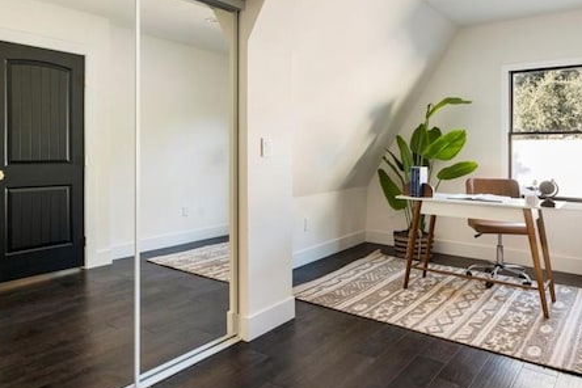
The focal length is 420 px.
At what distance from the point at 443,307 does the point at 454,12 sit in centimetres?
279

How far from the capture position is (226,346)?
2.66m

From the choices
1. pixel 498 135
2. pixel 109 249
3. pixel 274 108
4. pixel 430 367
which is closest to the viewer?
pixel 430 367

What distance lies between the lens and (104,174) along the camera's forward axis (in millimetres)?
3465

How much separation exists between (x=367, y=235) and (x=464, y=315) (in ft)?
8.07

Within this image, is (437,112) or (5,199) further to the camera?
(437,112)

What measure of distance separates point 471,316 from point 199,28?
9.24ft

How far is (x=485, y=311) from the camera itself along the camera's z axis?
308 centimetres

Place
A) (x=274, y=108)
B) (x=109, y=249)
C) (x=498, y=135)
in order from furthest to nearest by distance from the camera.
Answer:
(x=498, y=135)
(x=109, y=249)
(x=274, y=108)

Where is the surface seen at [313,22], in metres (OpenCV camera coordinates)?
(0.17, -1.22, 2.87)

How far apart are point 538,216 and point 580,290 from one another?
856 millimetres

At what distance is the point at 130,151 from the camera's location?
335 centimetres

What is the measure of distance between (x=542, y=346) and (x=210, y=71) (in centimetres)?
284

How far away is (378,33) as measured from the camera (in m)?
3.45

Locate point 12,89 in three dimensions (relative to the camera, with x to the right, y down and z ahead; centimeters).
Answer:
(-193, -74, 303)

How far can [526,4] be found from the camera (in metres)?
3.60

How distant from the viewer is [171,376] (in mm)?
2373

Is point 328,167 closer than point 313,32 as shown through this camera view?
No

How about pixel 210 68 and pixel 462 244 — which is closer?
pixel 210 68

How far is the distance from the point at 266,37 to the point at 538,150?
3.14m

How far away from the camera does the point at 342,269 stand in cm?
425

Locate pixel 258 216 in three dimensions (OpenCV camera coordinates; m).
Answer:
(-0.20, 0.14, 2.76)

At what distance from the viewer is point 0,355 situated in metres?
2.58
